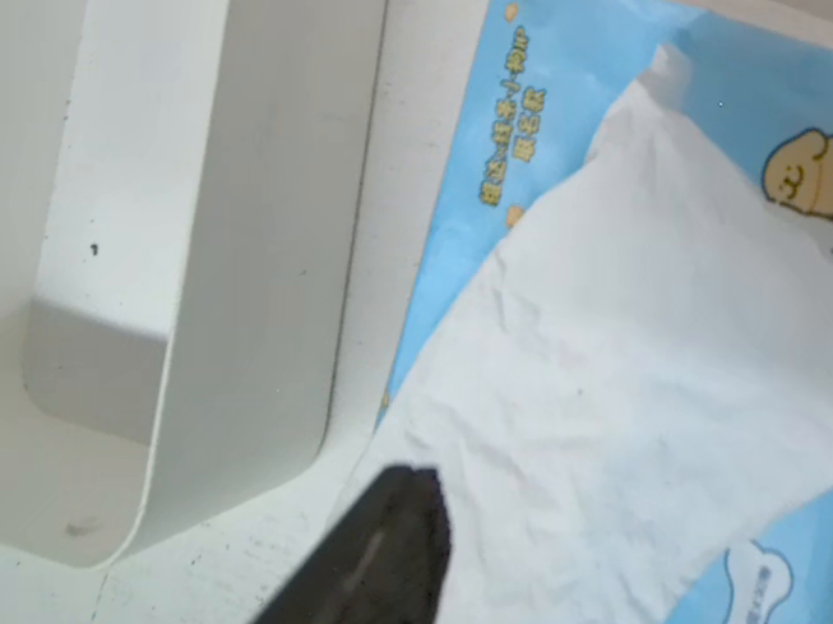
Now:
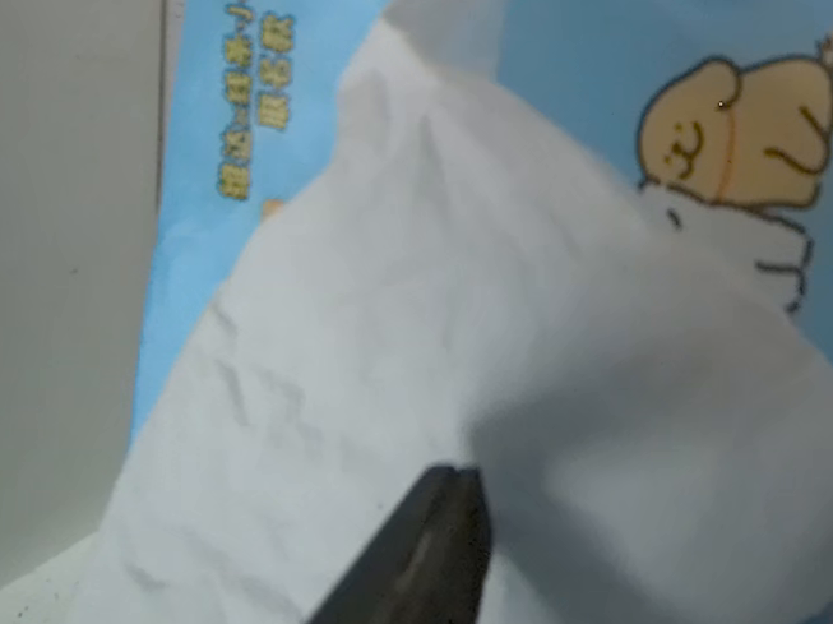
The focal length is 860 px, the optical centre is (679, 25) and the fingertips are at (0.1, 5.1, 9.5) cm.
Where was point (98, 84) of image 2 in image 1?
[338, 134]
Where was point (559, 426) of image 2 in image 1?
[715, 337]
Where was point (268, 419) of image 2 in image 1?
[518, 328]
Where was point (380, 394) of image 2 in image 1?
[592, 314]
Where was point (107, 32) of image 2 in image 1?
[347, 97]
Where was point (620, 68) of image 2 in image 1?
[752, 131]
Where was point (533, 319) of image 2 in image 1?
[694, 268]
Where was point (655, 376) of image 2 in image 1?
[767, 310]
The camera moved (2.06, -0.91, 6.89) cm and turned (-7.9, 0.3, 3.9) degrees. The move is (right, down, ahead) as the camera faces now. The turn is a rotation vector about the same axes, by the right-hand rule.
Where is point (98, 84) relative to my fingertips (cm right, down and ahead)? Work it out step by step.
In image 1: (338, 134)
Lens distortion: small
With the camera's turn undone = (338, 134) rotated by (7.9, -0.3, -3.9) degrees = (340, 38)
Disparity in x = 340 − 98 = 242 px
Pixels from centre = 340 − 679 = -339 px
Depth = (focal length × move right − pixels from centre × move ahead) ÷ disparity = (860 × 2.06 − (-339) × 6.89) ÷ 242 = (1771.6 − (-2335.71)) ÷ 242 = 4107.31 ÷ 242 = 17.0 cm
Right of the camera = (x − centre x) × depth ÷ focal length = (98 − 679) × 17.0 ÷ 860 = -11.5 cm
Down from the camera = (y − centre y) × depth ÷ focal length = (84 − 25) × 17.0 ÷ 860 = 1.2 cm
Offset = (right, down, depth) − fingertips = (-11.5, 1.2, 17.0) − (0.1, 5.1, 9.5) = (-11.6, -3.9, 7.5) cm
Between the fingers? no
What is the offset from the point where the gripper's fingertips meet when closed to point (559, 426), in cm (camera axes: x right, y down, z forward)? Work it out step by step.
In image 1: (715, 337)
Lens distortion: small
With the camera's turn undone = (715, 337) rotated by (7.9, -0.3, -3.9) degrees = (726, 206)
Disparity in y = 206 − 426 = -220 px
Pixels from centre = 206 − 25 = 181 px
Depth = (focal length × move down − pixels from centre × move ahead) ÷ disparity = (860 × (-0.91) − 181 × 6.89) ÷ (-220) = (-782.6 − 1247.09) ÷ (-220) = -2029.69 ÷ (-220) = 9.2 cm
Right of the camera ≈ -1.3 cm
Down from the camera ≈ 4.0 cm
Offset = (right, down, depth) − fingertips = (-1.3, 4.0, 9.2) − (0.1, 5.1, 9.5) = (-1.4, -1.1, -0.3) cm
Between the fingers? maybe
